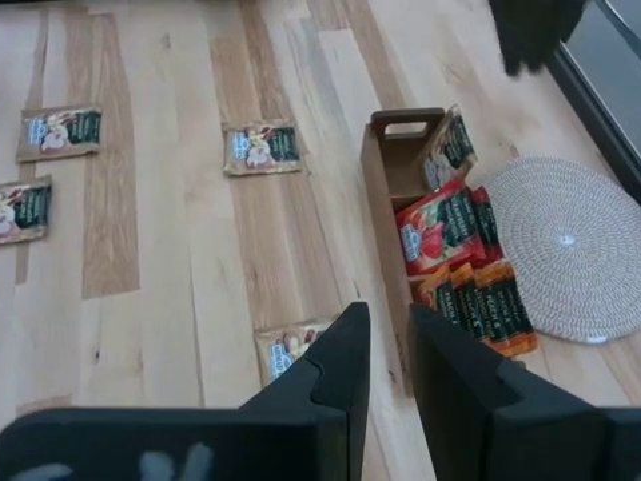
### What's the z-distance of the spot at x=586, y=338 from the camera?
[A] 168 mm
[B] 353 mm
B

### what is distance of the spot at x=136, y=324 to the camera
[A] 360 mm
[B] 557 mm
A

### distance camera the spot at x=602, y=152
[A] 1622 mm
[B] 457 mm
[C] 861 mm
B

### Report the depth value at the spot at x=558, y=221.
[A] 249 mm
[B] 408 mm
B

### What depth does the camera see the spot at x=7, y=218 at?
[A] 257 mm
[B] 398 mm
B

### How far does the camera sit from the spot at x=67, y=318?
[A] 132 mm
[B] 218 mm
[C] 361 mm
C

